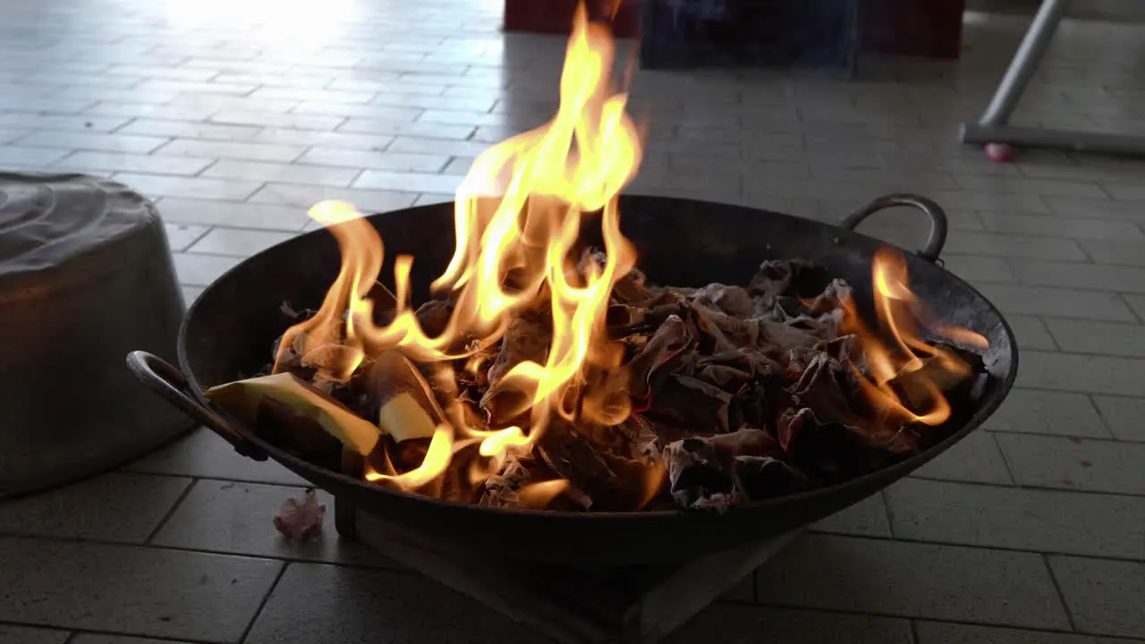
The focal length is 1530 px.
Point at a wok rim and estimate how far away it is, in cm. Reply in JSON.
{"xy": [629, 516], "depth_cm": 93.3}
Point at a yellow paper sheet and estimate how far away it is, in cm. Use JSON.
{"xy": [301, 402], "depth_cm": 104.5}
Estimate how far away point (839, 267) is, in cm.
127.1
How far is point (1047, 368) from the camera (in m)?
1.549
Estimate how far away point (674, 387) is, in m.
1.118
